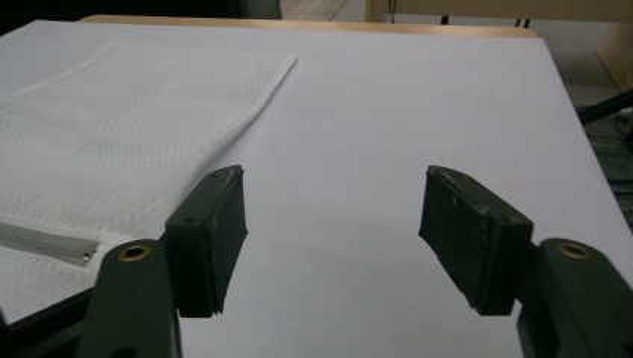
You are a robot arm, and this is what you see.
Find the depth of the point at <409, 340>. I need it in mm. Roughly 150mm.
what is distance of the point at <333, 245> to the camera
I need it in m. Estimated at 0.193m.
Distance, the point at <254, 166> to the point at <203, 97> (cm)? Just about 13.2cm.
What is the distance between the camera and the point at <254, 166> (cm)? The point at <254, 166> sits about 25.2cm away.
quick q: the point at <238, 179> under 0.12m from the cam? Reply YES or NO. YES
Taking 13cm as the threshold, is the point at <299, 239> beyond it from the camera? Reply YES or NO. YES
